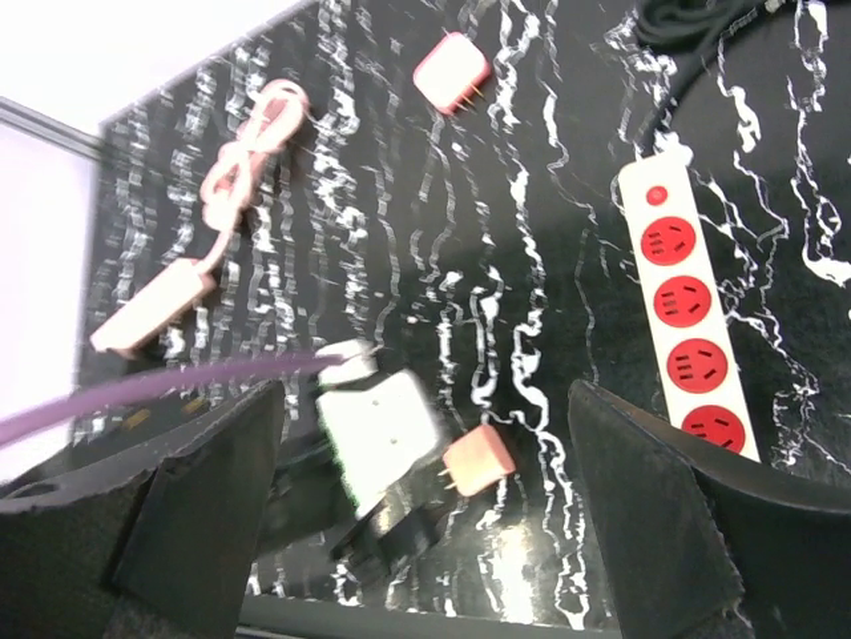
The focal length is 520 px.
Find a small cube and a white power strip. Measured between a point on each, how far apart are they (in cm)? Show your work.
Small cube: at (456, 67), depth ≈ 50.0 cm
White power strip: at (698, 369), depth ≈ 34.0 cm
Difference in the image plane ≈ 31.6 cm
Depth difference = 50.0 - 34.0 = 16.0 cm
Straight-line distance = sqrt(difference in the image plane^2 + depth difference^2) = sqrt(31.6^2 + 16.0^2) = 35.4 cm
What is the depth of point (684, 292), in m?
0.35
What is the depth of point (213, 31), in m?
0.70
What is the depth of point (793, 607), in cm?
6.1
